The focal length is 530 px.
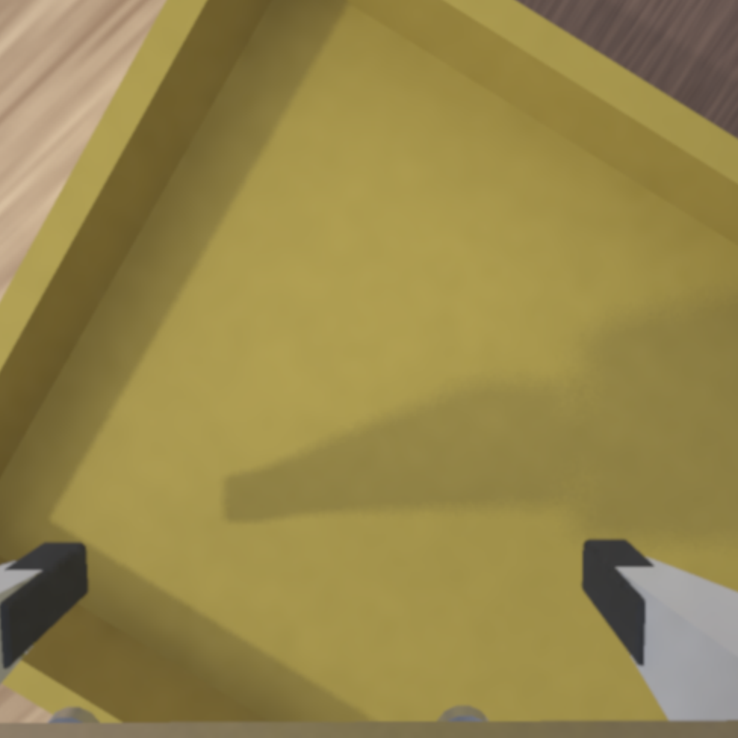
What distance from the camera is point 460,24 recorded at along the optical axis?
4.35 inches

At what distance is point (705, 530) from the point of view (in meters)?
0.136

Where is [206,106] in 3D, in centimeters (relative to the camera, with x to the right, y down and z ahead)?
(-4.0, -6.5, 13.1)

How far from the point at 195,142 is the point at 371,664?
143 millimetres

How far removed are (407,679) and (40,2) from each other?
20.0 centimetres

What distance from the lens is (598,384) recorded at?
0.134 meters

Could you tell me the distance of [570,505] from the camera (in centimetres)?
13.7

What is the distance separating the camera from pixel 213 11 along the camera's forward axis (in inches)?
4.43

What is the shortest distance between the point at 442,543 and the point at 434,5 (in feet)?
0.410

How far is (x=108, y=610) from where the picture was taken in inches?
5.74

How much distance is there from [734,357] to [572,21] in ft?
0.304

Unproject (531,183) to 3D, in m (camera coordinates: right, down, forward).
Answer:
(0.040, -0.046, 0.130)

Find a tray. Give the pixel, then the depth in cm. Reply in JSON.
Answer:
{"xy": [381, 357], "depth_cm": 13.6}

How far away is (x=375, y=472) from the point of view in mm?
139

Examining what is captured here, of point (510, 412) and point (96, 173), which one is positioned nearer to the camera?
point (96, 173)

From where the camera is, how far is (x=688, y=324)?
0.431 ft

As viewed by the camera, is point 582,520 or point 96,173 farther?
point 582,520
